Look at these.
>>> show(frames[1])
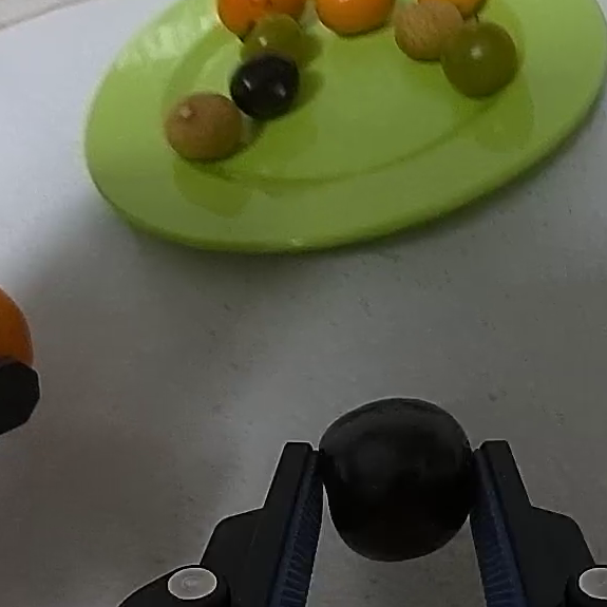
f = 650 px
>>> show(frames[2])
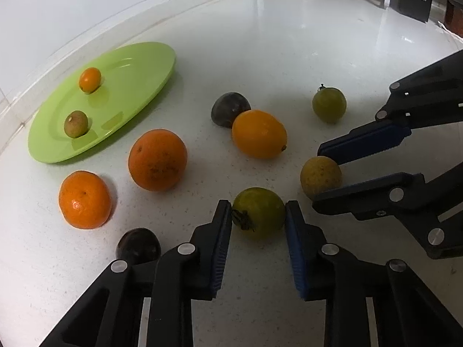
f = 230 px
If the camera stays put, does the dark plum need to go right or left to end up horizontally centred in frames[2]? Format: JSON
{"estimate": "right"}

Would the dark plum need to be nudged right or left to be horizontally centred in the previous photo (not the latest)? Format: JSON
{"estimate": "left"}

